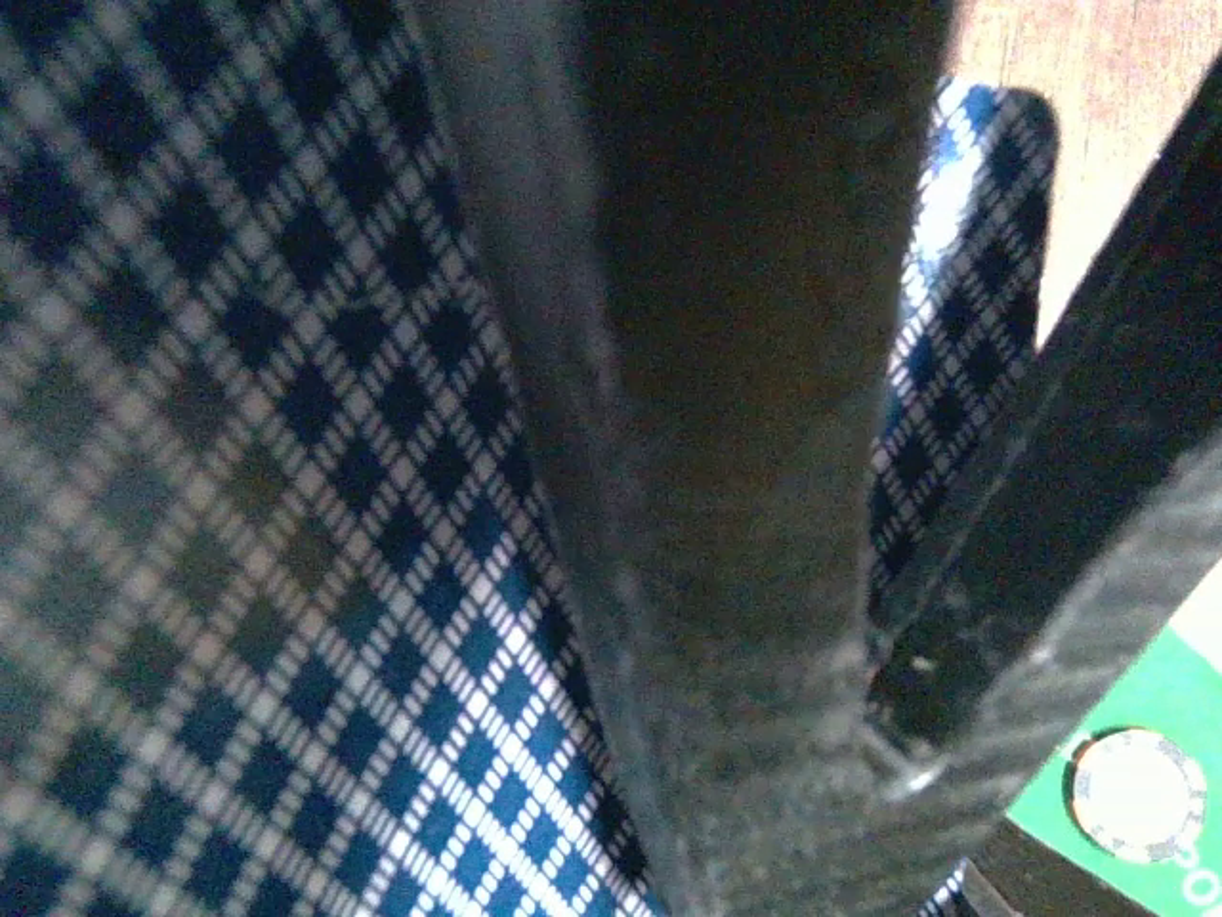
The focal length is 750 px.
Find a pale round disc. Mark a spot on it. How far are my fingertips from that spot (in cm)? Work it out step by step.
Where the fingertips would meet: pixel (623, 738), depth ≈ 9.5 cm
Pale round disc: pixel (1138, 791), depth ≈ 23.1 cm
Ahead = object depth − fingertip depth = 23.1 − 9.5 = 13.6 cm
Right of the fingertips ≈ 16.2 cm
Down from the fingertips ≈ 6.7 cm
Total distance = √(ahead² + right² + down²) = √(13.6² + 16.2² + 6.7²) = 22.2 cm
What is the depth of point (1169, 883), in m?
0.23
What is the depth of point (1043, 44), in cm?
25.8
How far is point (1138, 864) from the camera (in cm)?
23.2
